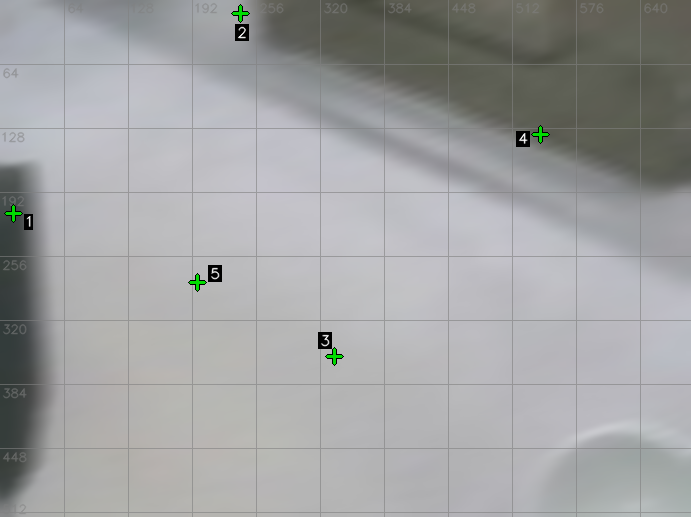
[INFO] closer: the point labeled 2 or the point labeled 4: The point labeled 4.
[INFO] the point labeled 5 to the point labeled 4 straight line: 10.3 centimeters.
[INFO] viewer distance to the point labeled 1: 8.9 centimeters.
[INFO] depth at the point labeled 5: 30.9 centimeters.
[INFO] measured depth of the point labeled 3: 28.7 centimeters.
